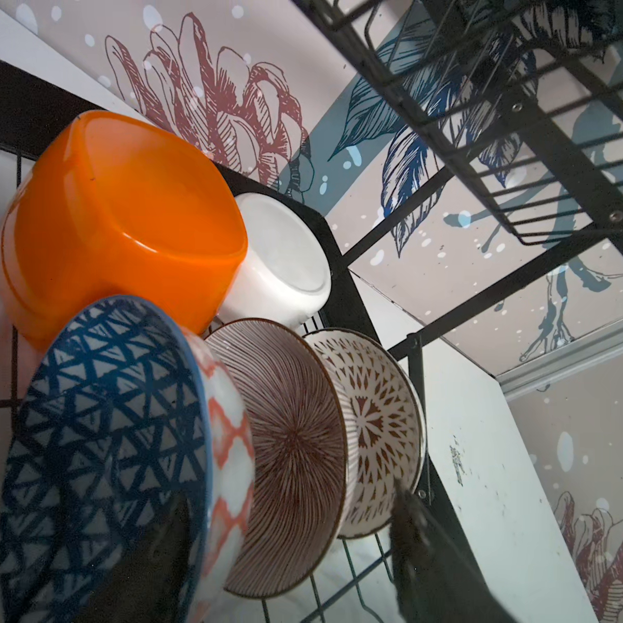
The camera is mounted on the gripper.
Which half of the photo should I crop off to keep the orange bowl at column 120, row 215, right or left?
right
Going by the picture, should the orange bowl at column 120, row 215 be shifted right or left to make it more off-centre?
left
